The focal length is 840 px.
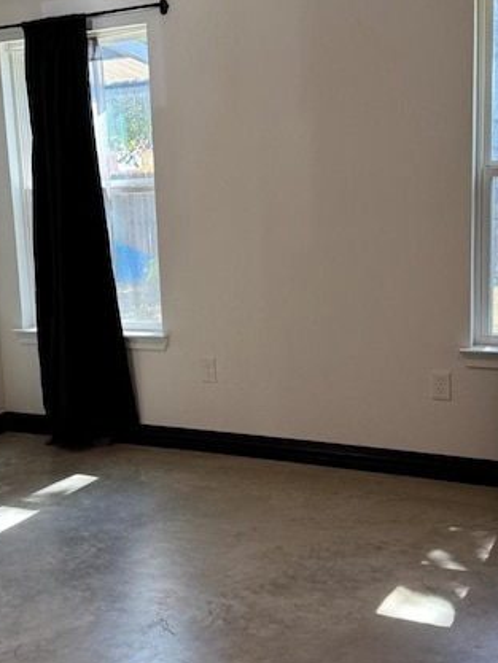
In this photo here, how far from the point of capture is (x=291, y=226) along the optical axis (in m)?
4.00

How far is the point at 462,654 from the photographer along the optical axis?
98.6 inches

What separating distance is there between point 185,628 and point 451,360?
179cm

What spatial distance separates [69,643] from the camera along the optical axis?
2576 millimetres

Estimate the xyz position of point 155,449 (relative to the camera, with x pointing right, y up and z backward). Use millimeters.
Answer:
(-504, -627, -4457)

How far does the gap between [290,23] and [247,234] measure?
982 mm

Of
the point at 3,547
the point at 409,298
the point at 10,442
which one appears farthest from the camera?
the point at 10,442

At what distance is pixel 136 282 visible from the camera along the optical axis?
4496 millimetres

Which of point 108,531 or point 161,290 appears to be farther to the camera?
point 161,290

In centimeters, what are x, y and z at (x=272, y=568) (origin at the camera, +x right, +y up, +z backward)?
(8, -86, -306)

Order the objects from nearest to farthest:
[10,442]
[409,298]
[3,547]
[3,547] < [409,298] < [10,442]

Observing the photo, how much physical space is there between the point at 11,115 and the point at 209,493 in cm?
240

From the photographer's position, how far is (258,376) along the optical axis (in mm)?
4221

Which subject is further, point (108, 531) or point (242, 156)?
point (242, 156)

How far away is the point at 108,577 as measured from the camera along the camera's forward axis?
3.00 metres

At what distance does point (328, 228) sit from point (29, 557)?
1961 millimetres

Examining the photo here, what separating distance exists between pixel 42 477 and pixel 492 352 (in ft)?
7.16

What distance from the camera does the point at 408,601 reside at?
9.22ft

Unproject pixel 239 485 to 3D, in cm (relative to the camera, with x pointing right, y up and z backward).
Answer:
(-5, -71, -389)

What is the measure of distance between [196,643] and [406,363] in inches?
70.3

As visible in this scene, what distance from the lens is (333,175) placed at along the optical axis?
3.88m

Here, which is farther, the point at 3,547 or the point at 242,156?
the point at 242,156

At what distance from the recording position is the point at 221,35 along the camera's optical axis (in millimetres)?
3978
